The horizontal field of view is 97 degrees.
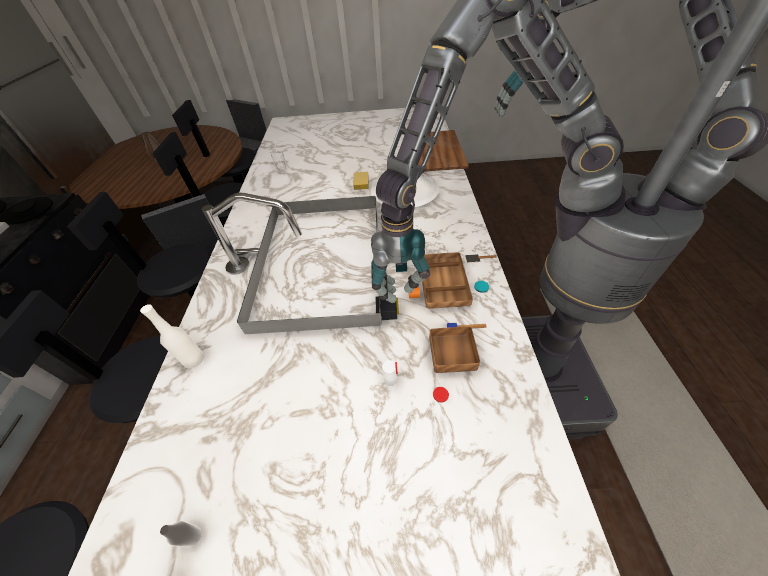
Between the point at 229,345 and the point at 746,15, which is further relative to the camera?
the point at 229,345

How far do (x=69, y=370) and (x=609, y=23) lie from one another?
4.789m

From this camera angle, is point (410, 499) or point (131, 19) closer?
point (410, 499)

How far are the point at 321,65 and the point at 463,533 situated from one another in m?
3.478

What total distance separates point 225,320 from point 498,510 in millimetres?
1063

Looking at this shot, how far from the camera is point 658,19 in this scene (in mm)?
2862

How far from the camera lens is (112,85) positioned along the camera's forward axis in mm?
3073

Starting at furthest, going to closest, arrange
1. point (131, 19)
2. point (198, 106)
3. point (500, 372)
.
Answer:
point (198, 106) > point (131, 19) > point (500, 372)

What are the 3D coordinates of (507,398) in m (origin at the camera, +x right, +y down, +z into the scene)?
(0.368, 0.329, 1.005)

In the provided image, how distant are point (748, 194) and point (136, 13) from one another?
5528mm

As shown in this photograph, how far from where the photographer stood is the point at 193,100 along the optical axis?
319.0cm

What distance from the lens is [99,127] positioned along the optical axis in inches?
107.49

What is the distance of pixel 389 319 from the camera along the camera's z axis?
3.997 ft

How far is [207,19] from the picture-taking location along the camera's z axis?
9.017 ft

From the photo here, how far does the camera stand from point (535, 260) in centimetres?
270.5

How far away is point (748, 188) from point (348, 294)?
413.9 centimetres

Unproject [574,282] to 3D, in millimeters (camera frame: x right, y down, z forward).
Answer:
(658, -19, 1166)

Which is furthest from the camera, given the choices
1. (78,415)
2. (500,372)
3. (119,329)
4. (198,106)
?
(198,106)

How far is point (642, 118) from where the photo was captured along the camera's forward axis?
347.4 centimetres

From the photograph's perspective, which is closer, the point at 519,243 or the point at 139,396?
the point at 139,396

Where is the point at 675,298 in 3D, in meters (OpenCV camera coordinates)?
(2.055, 0.074, 2.379)

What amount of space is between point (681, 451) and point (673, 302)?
1.092 meters

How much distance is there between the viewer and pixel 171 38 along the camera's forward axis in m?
2.784
